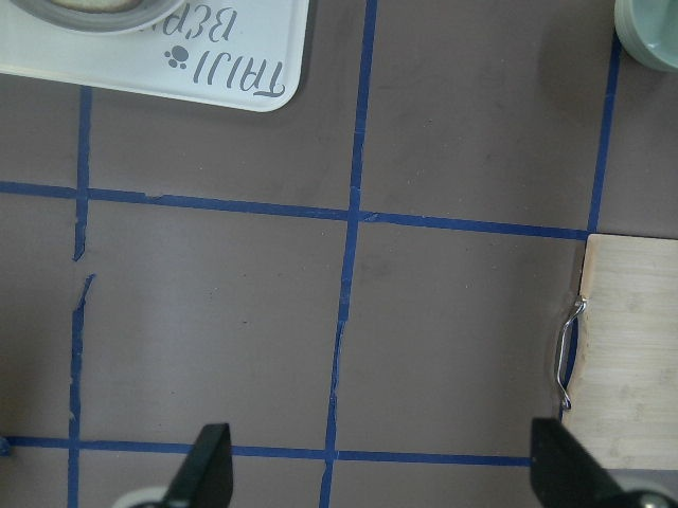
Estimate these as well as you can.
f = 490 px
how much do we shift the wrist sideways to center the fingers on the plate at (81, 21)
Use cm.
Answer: Approximately 23.3 centimetres left.
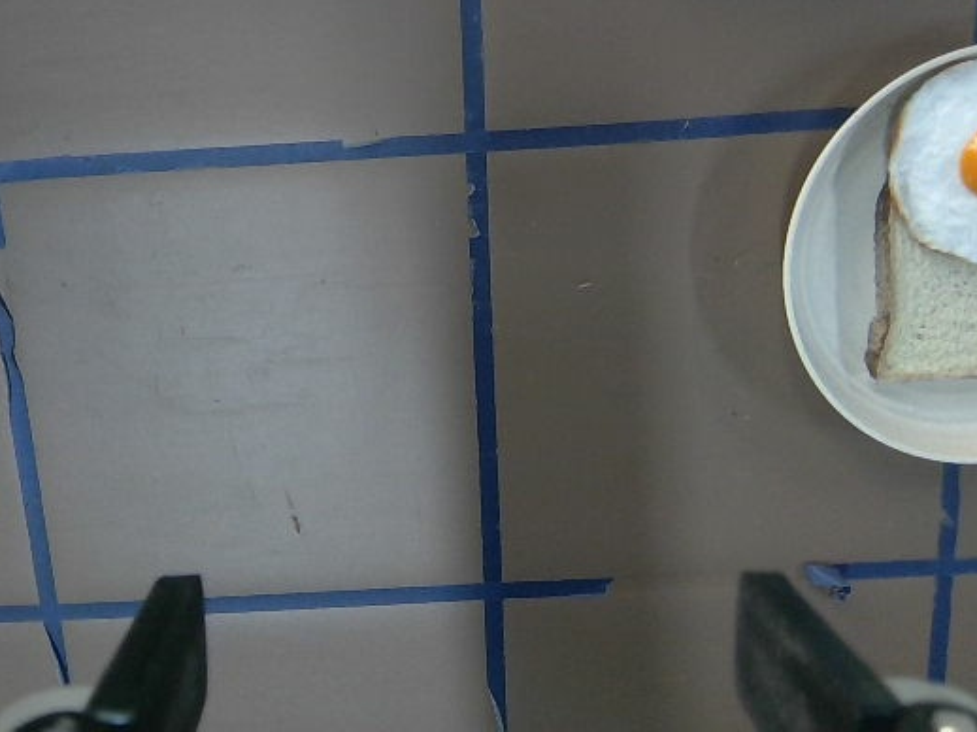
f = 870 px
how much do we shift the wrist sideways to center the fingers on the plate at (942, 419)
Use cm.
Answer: Approximately 25.9 centimetres right.
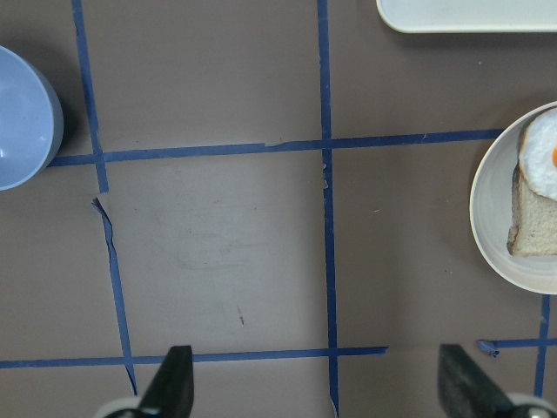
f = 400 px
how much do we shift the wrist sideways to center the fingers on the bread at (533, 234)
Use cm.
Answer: Approximately 24.6 centimetres right.
